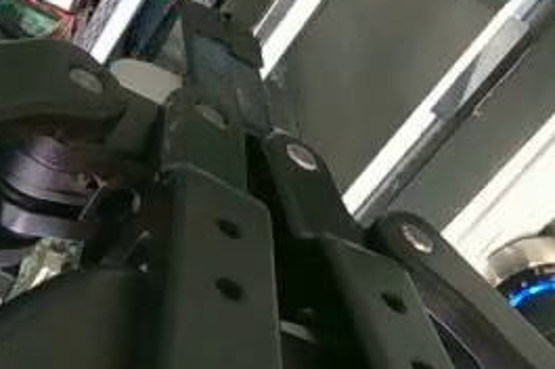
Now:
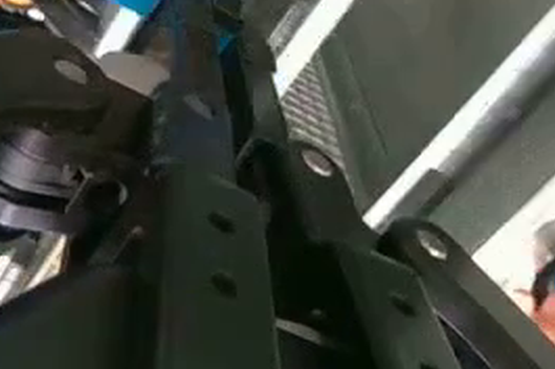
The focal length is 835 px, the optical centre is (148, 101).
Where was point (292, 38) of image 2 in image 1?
hidden
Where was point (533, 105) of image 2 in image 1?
[411, 179]
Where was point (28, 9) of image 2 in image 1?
hidden
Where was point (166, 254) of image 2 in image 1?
on the gripper
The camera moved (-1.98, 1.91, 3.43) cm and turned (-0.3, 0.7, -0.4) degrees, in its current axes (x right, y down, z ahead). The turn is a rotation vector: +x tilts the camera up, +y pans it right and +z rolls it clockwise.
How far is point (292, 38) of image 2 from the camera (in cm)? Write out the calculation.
Same point in image 1: hidden, so can't triangulate
Estimated depth ~ 19.9 cm
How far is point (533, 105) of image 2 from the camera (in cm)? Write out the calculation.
Same point in image 1: (411, 179)
Lens distortion: small
Without the rotation = (411, 179) rotated by (0.3, -0.7, 0.4) degrees = (399, 176)
Shift in x = 399 - 533 = -134 px
Pixels from centre = 399 - 148 = 251 px
Depth = (focal length * move right - pixels from centre * move ahead) / shift = (835 * (-1.98) - 251 * 3.43) / (-134) = (-1653.3 - 860.93) / (-134) = -2514.23 / (-134) = 18.8 cm
